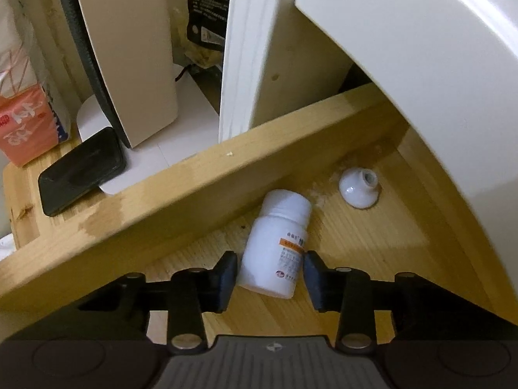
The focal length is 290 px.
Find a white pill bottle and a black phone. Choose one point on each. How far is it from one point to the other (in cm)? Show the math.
White pill bottle: pixel (273, 249), depth ~ 14.2 cm
Black phone: pixel (79, 175), depth ~ 35.4 cm
Gap across the image ~ 28.5 cm
Depth gap = 35.4 - 14.2 = 21.2 cm
Distance = sqrt(gap across the image**2 + depth gap**2) = sqrt(28.5**2 + 21.2**2) = 35.5 cm
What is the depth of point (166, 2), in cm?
22.8
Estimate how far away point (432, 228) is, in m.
0.199
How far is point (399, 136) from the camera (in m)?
0.214
